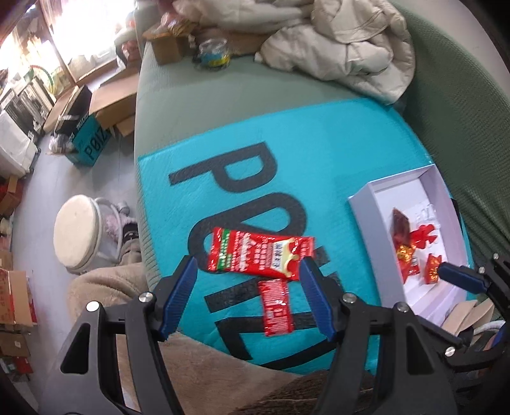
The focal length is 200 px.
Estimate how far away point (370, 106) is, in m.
0.382
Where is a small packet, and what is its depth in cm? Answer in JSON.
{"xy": [276, 306], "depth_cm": 22.0}
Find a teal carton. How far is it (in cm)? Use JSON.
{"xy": [92, 144], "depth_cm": 74.8}
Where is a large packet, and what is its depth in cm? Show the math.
Pixel: (260, 255)
Endpoints: (258, 276), (262, 233)
Size in the image = √((262 − 258)² + (276 − 233)²) = 43 px
Actual size ≈ 5.5 cm
Distance = focal length × actual size ÷ size in the image = 200 × 5.5 ÷ 43 = 25.6 cm
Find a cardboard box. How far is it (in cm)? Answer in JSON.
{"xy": [166, 48], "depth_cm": 41.0}
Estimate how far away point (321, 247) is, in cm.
25.1
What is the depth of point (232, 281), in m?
0.239
